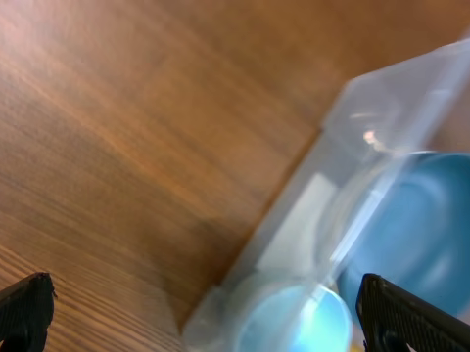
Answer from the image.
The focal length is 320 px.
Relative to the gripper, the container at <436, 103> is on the right.
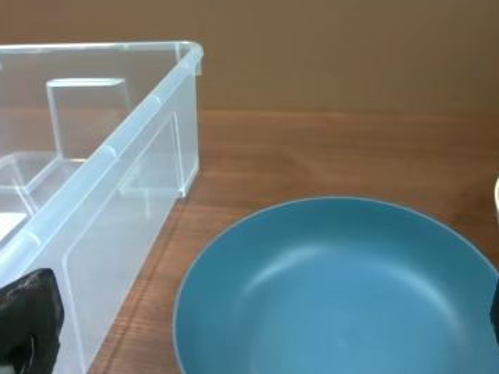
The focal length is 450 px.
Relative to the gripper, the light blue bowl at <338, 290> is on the right.
